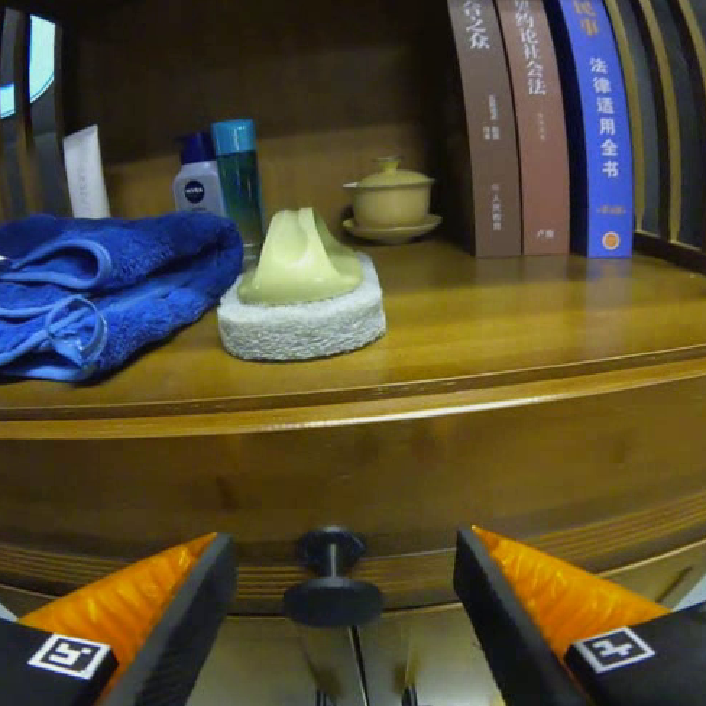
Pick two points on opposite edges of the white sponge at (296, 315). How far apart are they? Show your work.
True span ≈ 6.8 cm
Endpoints: (221, 334), (381, 295)
Span in the image = sqrt((381 - 221)^2 + (334 - 295)^2) = 165 px
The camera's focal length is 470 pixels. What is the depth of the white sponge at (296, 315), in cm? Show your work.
Depth = focal length * true span / span in the image = 470 * 6.8 / 165 = 19.4 cm
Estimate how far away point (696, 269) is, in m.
0.256
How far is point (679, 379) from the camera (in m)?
0.142
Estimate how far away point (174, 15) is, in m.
0.348
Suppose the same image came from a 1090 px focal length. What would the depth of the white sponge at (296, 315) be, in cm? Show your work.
Depth = focal length * true span / span in the image = 1090 * 6.8 / 165 = 44.9 cm
